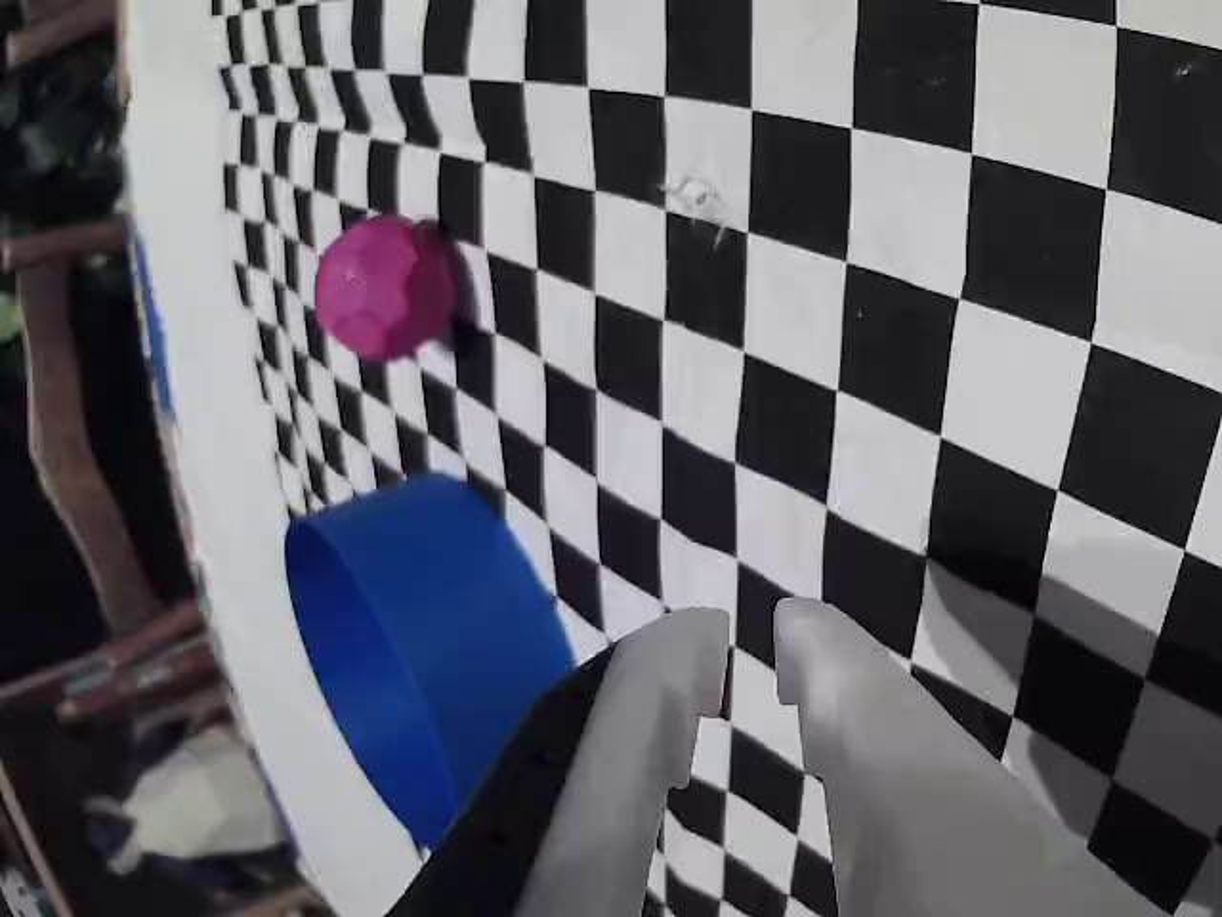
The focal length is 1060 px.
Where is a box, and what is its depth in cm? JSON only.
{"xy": [428, 640], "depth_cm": 22.9}
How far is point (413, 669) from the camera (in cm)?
22.5
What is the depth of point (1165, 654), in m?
0.124
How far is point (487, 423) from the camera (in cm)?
24.6
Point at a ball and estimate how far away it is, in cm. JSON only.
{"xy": [384, 287], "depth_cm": 21.5}
